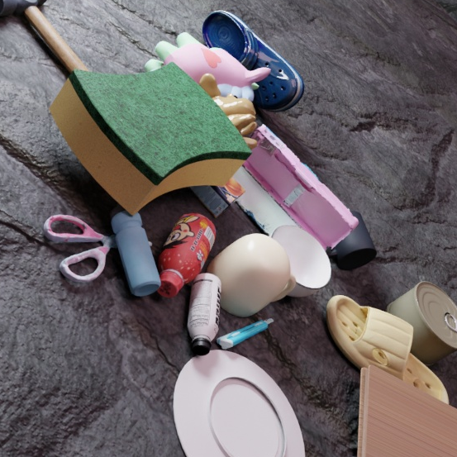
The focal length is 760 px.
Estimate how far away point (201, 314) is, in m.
0.977
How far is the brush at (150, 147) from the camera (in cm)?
106.9
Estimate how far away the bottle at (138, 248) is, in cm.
97.7
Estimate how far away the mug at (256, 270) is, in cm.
107.4
